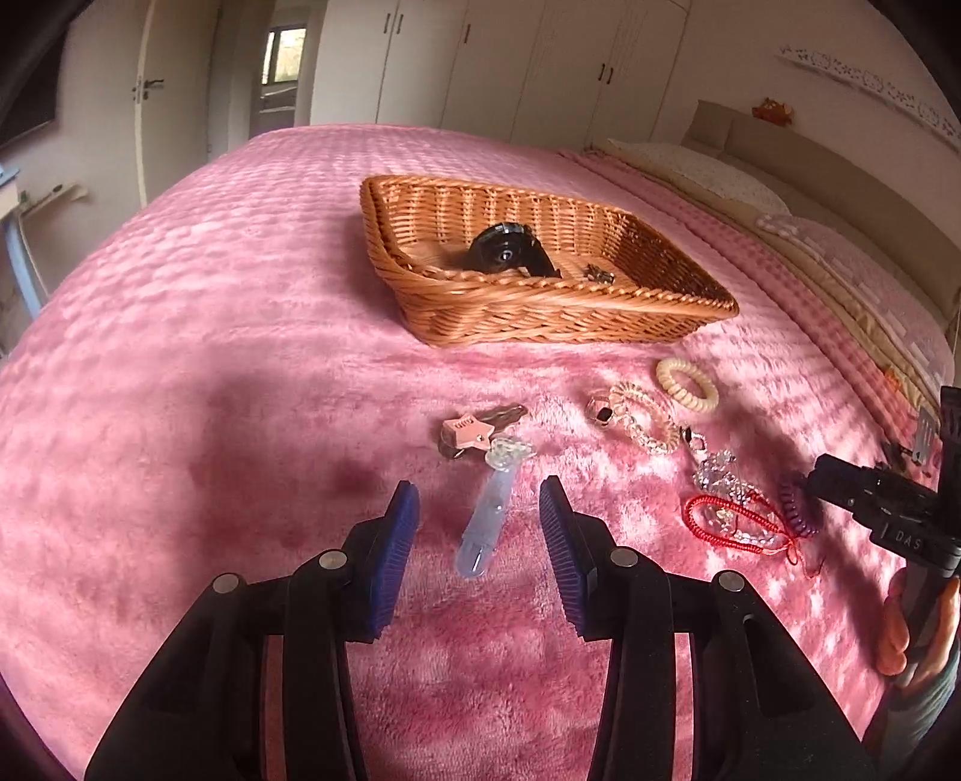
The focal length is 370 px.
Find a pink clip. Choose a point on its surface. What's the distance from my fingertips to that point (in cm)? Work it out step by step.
Where the fingertips would meet: pixel (479, 494), depth ~ 13.1 cm
Pink clip: pixel (468, 432), depth ~ 16.4 cm
Forward = object depth - fingertip depth = 16.4 - 13.1 = 3.3 cm
Right of the fingertips ~ -0.5 cm
Down from the fingertips ~ -1.9 cm
Distance = sqrt(forward**2 + right**2 + down**2) = sqrt(3.3**2 + (-0.5)**2 + (-1.9)**2) = 3.8 cm
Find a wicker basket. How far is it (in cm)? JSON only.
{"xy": [418, 220], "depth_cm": 29.1}
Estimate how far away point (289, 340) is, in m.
0.189
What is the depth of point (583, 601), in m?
0.067
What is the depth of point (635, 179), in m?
1.018
